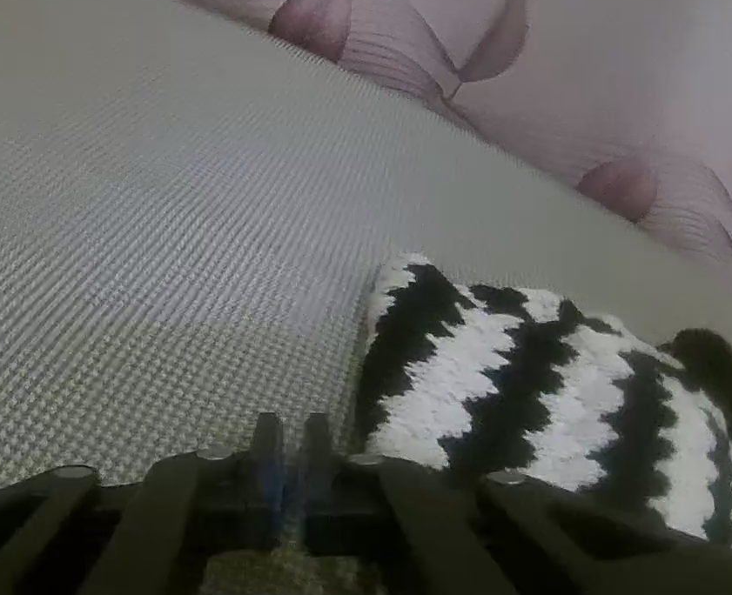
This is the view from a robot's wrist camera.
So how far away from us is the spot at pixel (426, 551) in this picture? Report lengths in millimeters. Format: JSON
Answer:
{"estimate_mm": 75}
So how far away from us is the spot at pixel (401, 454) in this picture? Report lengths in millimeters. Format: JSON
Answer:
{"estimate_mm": 156}
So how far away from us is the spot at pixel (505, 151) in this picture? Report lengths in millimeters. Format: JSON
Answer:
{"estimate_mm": 449}
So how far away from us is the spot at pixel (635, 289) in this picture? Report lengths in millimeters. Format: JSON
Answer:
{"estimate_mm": 364}
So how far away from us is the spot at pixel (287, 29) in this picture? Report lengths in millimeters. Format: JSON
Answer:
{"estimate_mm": 442}
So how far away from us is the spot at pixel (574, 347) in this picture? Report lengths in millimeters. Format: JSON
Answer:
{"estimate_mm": 214}
